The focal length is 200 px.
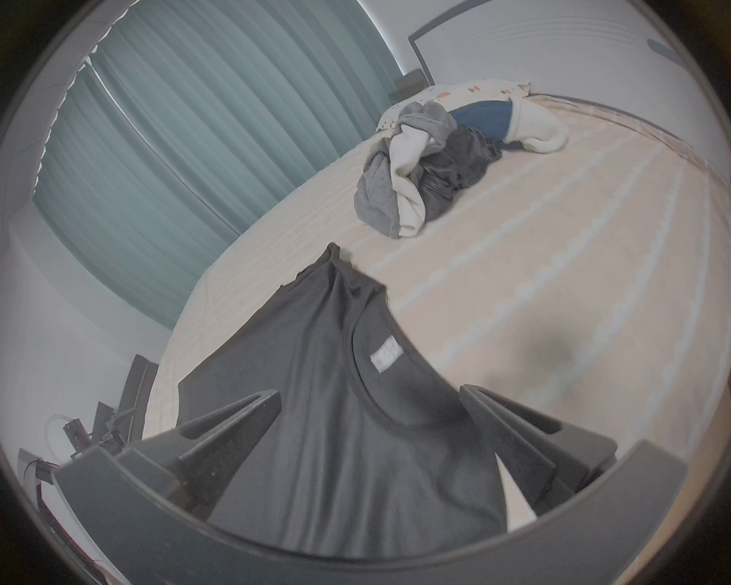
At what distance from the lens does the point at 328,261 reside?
0.315 m

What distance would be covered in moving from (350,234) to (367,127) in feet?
4.430

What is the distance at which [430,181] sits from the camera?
24.8 centimetres

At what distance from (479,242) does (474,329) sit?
0.111 metres

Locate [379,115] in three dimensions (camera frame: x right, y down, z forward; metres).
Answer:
(0.102, -1.289, 1.134)

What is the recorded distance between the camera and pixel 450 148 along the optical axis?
0.276 m

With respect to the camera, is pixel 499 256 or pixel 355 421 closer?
pixel 355 421

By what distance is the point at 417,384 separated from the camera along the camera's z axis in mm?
158

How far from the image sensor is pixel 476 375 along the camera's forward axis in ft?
0.460

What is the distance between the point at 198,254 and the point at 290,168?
1.043 m

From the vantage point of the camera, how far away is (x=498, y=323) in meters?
0.153

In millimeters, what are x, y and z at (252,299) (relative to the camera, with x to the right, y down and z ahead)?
(-267, 17, 429)

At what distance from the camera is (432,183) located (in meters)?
0.247

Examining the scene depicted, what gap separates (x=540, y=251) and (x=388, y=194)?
20.9cm

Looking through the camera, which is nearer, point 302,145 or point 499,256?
point 499,256

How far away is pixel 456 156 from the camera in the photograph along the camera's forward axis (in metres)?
0.272

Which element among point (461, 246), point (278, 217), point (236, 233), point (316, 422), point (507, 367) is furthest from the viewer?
point (236, 233)

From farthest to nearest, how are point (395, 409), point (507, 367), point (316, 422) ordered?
1. point (316, 422)
2. point (395, 409)
3. point (507, 367)

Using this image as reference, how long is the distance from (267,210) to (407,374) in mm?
1575

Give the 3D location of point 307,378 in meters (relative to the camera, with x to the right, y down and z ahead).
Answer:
(-0.069, 0.102, 0.218)

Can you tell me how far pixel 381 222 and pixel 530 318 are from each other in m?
0.234

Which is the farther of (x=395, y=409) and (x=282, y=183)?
(x=282, y=183)

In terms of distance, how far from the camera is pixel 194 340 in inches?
20.84
